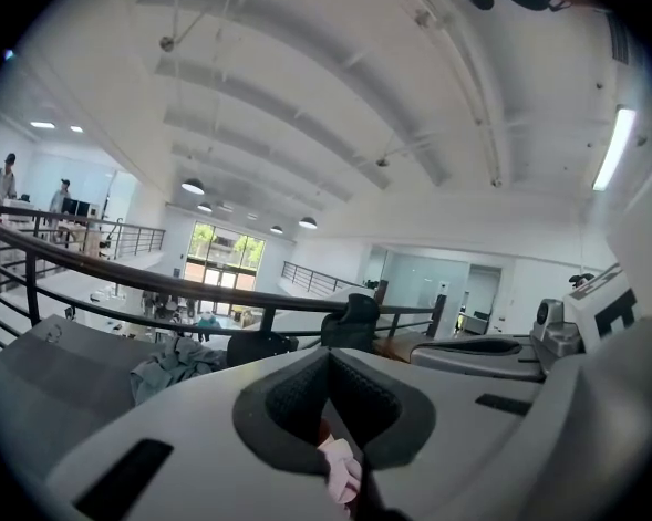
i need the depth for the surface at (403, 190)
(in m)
3.938
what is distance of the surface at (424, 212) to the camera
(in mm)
3402
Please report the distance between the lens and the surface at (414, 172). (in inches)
122.7
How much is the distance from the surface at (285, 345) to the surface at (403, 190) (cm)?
449.3
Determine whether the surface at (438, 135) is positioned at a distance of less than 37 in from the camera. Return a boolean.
False
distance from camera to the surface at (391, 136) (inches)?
93.8
